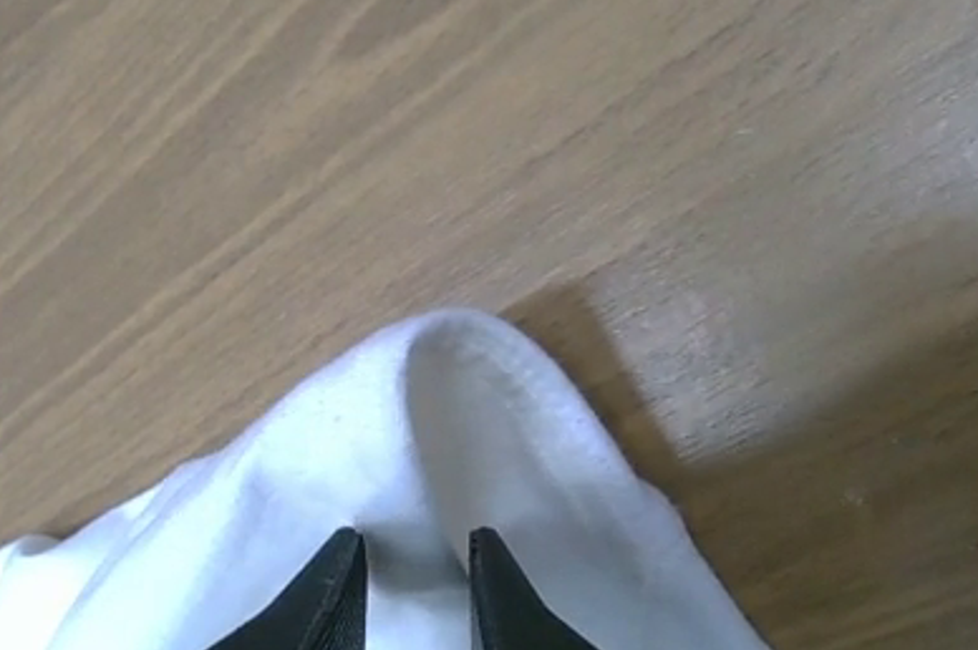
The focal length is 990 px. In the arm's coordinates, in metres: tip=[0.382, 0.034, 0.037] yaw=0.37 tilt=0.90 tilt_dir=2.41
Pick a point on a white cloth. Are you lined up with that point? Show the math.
White cloth: pixel (442, 429)
Where the gripper would land if lowered straight down: (412, 554)
Offset right in the picture ~ 0.005 m
Offset up in the picture ~ 0.019 m
Picture right, in the arm's axes = (cos(yaw), sin(yaw)) = (cos(0.37), sin(0.37)) = (0.932, 0.362)
Picture up, in the arm's axes = (-sin(yaw), cos(yaw)) = (-0.362, 0.932)
Move = offset right * picture right + offset up * picture up = 0.005 * (0.932, 0.362) + 0.019 * (-0.362, 0.932) = (-0.002, 0.020) m
Target = tip + move = (0.382, 0.034) + (-0.002, 0.020) = (0.380, 0.054) m
Length of the move = sqrt((-0.002)**2 + 0.020**2) = 0.02010 m
Lined up (within 0.02 m)? 0.02010 >= 0.02, so no
